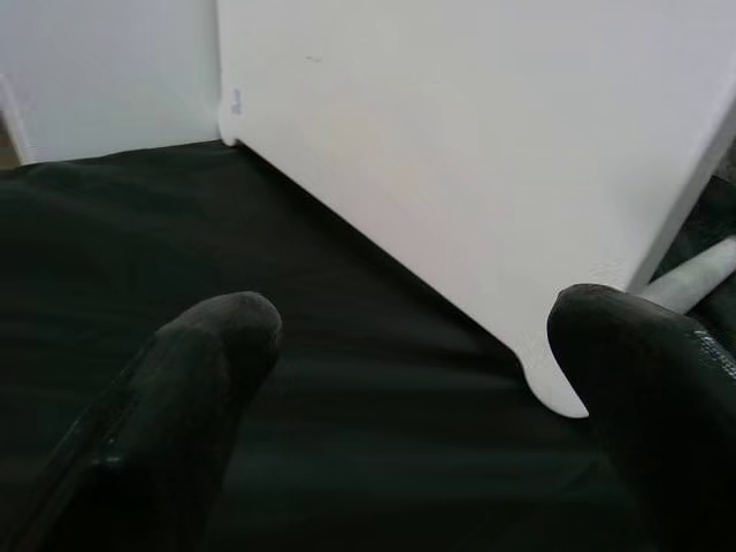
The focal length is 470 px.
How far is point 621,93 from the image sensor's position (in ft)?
0.697

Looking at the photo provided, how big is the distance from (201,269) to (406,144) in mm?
181

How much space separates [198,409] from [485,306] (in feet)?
0.873

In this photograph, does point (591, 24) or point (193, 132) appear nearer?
point (591, 24)

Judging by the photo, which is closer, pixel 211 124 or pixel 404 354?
pixel 404 354

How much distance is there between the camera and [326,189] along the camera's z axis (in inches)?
16.24

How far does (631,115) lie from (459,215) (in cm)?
11.6

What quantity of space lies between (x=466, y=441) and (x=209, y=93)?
1.514 feet

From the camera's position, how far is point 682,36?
19.0cm

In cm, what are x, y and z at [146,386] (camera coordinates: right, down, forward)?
(-3.0, 1.5, 6.3)

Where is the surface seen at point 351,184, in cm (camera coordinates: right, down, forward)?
(-1.6, -7.3, 38.2)

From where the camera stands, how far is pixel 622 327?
77 millimetres

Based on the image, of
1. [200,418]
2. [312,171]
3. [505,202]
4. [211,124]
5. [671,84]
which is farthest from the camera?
[211,124]

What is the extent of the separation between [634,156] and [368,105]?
18.5 centimetres

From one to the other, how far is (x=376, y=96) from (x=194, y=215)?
0.202m

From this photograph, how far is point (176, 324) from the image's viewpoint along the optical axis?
0.077 metres

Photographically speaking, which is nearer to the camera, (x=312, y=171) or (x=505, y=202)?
(x=505, y=202)

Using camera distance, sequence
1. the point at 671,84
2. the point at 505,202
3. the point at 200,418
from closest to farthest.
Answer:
the point at 200,418, the point at 671,84, the point at 505,202

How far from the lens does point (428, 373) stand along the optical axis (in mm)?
301

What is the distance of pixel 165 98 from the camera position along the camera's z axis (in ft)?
1.746

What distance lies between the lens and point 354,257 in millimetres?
396

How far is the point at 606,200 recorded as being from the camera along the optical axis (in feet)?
0.765

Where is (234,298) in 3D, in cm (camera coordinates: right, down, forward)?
(-2.7, 0.5, 9.2)
